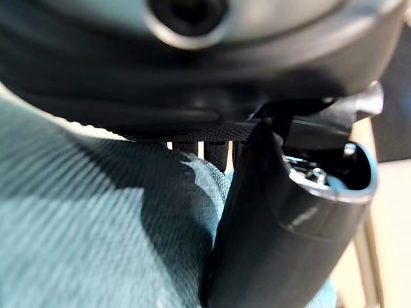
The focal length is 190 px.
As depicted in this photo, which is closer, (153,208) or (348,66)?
(348,66)

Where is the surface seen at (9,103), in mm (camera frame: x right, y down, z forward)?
(-61, -17, 57)

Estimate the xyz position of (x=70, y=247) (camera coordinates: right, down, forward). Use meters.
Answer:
(-0.040, 0.024, 0.054)

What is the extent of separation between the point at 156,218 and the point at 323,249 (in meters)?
0.061

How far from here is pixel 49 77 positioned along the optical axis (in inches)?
2.15

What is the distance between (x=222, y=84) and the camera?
5.6 centimetres

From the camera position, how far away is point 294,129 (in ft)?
0.217

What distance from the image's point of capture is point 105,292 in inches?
2.26

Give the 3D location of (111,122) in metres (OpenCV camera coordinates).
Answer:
(-0.038, -0.014, 0.071)

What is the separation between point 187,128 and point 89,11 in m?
0.045

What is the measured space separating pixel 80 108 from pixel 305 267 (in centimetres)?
9.4

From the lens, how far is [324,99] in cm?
6.4

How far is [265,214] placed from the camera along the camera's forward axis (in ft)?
0.216

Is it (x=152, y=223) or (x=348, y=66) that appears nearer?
(x=348, y=66)

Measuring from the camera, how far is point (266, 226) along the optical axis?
6.7 cm

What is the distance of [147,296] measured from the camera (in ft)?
0.218

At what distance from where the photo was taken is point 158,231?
0.250 ft

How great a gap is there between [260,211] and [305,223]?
1.4 centimetres

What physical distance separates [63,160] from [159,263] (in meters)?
0.050
